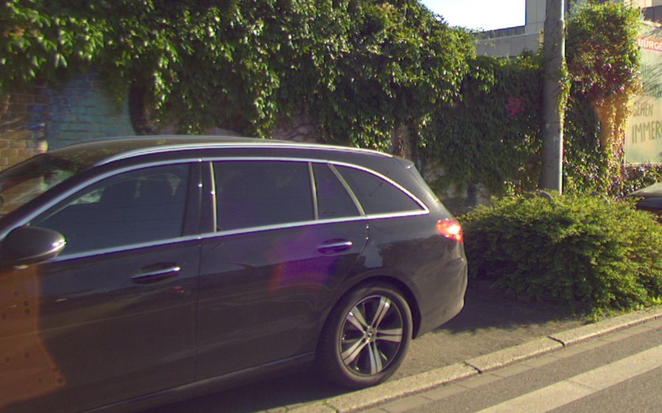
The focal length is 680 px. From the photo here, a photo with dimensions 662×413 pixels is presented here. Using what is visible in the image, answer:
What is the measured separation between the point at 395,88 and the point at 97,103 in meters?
3.60

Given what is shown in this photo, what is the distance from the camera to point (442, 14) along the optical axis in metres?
9.20

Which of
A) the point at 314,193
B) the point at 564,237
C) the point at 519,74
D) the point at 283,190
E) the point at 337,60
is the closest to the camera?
the point at 314,193

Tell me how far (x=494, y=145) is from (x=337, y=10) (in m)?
3.39

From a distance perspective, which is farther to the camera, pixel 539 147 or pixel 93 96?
pixel 539 147

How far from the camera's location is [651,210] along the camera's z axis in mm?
7945

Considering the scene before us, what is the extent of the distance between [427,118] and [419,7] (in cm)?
147

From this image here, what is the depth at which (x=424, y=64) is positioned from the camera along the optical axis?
8.91 m

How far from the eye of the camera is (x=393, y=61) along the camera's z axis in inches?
334

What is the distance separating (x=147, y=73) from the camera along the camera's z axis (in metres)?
7.03

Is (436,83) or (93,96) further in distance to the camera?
(436,83)

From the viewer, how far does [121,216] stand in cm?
497

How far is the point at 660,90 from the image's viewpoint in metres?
12.5

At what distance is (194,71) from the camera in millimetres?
7328

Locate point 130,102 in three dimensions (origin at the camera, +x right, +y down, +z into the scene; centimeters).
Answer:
(-199, -102, 710)

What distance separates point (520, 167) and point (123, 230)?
23.1ft

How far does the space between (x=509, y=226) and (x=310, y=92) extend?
9.59ft

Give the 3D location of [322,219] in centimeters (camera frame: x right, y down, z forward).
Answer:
(-4, 7, 399)

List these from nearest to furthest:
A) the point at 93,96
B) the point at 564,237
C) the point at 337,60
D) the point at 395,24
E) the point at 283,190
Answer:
the point at 283,190 < the point at 564,237 < the point at 93,96 < the point at 337,60 < the point at 395,24

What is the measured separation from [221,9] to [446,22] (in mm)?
3373

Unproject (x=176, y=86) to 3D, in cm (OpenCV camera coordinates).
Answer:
(-160, -122, 731)

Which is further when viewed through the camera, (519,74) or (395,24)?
(519,74)

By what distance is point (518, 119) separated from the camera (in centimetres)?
1017
